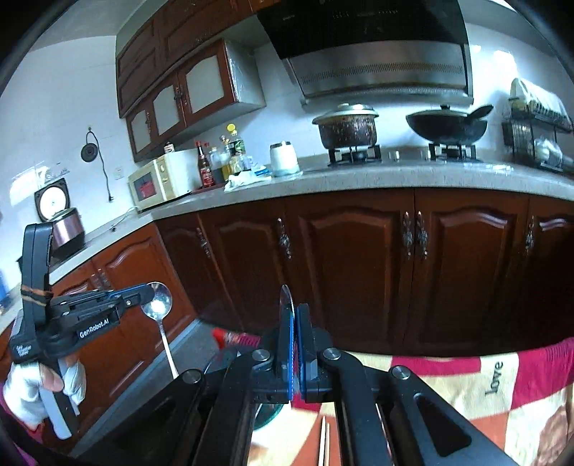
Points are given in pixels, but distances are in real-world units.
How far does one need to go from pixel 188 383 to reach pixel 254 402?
24 mm

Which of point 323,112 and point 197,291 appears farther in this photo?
point 197,291

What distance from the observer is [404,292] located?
66.5cm

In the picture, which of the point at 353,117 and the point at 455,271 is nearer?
the point at 455,271

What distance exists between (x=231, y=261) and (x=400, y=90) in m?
1.136

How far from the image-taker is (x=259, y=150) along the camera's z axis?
1.224 meters

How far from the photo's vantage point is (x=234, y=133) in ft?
2.821

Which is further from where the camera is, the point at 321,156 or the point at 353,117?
the point at 321,156

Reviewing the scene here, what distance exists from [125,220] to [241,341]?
1259 millimetres

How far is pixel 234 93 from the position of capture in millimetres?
826

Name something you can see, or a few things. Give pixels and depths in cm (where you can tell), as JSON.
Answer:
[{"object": "blanket", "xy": [466, 376]}, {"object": "shiny spoon", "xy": [158, 305], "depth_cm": 22.0}]

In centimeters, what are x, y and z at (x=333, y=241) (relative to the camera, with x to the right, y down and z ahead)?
(13.9, -4.3, 69.0)

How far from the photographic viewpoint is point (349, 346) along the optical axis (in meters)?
0.906

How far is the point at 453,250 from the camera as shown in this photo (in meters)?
0.526

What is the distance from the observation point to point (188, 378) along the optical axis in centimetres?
6.3

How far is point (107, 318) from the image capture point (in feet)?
0.421

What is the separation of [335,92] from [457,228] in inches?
33.22

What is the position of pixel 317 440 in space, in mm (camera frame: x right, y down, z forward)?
(44, 287, 249)
